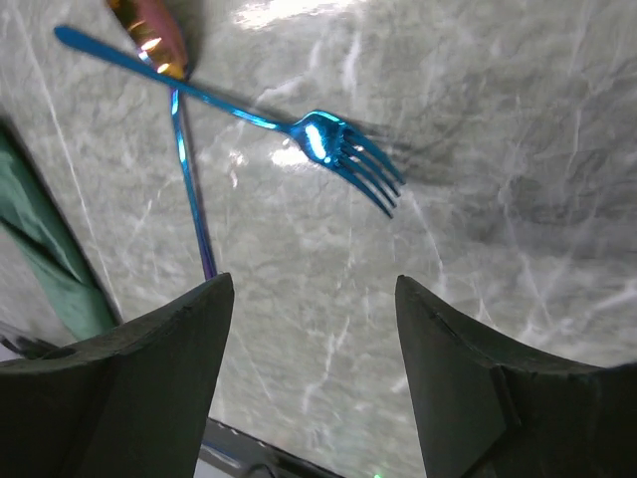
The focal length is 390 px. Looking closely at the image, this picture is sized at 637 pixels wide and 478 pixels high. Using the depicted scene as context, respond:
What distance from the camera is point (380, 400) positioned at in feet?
0.820

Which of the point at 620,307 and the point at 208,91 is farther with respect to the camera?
the point at 208,91

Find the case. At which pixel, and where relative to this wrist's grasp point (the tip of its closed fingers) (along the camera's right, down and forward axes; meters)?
(45,248), offset (-0.253, -0.008, 0.207)

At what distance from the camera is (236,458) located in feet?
1.452

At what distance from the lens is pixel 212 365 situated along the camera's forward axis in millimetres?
124

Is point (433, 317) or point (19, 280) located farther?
point (19, 280)

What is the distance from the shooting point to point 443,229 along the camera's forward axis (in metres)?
0.163

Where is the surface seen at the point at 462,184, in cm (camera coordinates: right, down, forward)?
(5.2, -2.0, 14.9)

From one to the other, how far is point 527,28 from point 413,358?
0.339 ft

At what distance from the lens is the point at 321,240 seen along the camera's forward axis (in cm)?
20.0

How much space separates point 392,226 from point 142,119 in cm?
15.4

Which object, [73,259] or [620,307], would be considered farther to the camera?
[73,259]

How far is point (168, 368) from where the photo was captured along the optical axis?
0.090m

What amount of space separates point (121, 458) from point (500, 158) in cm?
13.8

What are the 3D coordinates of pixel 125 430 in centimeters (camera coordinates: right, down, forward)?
(-3.7, 3.6, 7.2)

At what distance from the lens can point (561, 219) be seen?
0.138m

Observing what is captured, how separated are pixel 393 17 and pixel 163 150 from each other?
0.152m

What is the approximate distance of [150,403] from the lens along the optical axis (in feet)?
0.269
